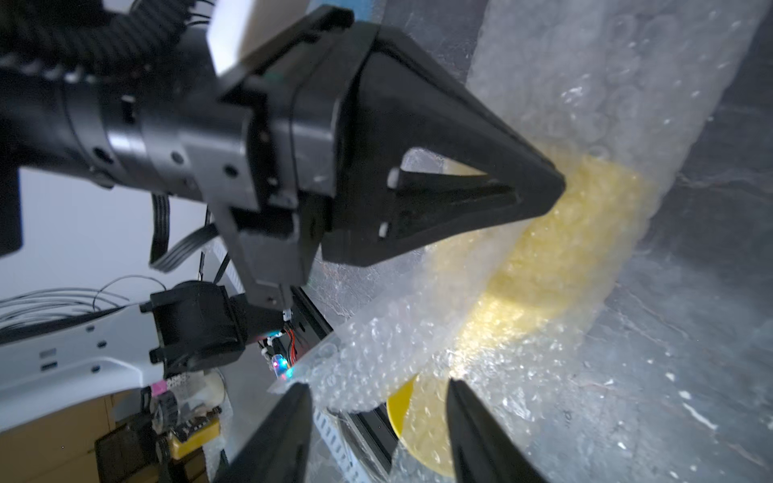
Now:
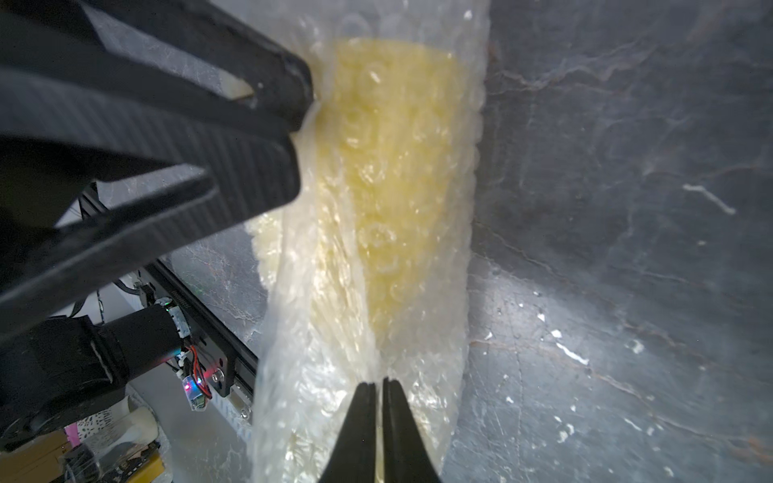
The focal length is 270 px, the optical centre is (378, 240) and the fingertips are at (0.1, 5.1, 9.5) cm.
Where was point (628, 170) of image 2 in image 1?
out of view
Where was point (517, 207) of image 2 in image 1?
[660, 277]
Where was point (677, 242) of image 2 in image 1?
out of view
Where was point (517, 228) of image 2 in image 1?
[658, 295]
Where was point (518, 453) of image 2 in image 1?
out of view
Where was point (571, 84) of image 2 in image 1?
[734, 190]
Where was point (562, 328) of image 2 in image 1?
[692, 391]
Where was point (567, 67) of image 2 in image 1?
[731, 176]
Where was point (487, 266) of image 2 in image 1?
[619, 321]
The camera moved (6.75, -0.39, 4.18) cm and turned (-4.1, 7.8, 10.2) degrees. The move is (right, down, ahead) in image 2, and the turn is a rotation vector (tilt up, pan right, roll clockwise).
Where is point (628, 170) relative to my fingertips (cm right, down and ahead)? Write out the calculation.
Same point in image 1: out of view, so can't triangulate
Estimated depth ≈ 10.1 cm
Right of the camera ≈ 9.4 cm
Down from the camera ≈ -2.4 cm
From the fingertips = (right, down, depth) - fingertips = (9.4, -2.4, 10.1) - (0.1, 5.1, 9.5) = (9.3, -7.5, 0.6) cm
Between the fingers? no
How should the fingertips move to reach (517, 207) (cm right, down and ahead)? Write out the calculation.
Same point in image 1: (660, 277)
Lens distortion: small
Corrected for the turn = (660, 277) rotated by (4.1, -7.8, -10.2) degrees = (592, 213)
Disparity in x = 592 - 517 = 75 px
Pixels from centre = 592 - 378 = 214 px
Depth = (focal length · move right - pixels from centre · move ahead) / disparity = (270 · 6.75 - 214 · 4.18) / 75 = (1822.5 - 894.52) / 75 = 927.98 / 75 = 12.4 cm
Right of the camera = (x - centre x) · depth / focal length = (517 - 378) · 12.4 / 270 = 6.4 cm
Down from the camera = (y - centre y) · depth / focal length = (207 - 240) · 12.4 / 270 = -1.5 cm
From the fingertips = (right, down, depth) - fingertips = (6.4, -1.5, 12.4) - (0.1, 5.1, 9.5) = (6.3, -6.6, 2.9) cm
Between the fingers? no
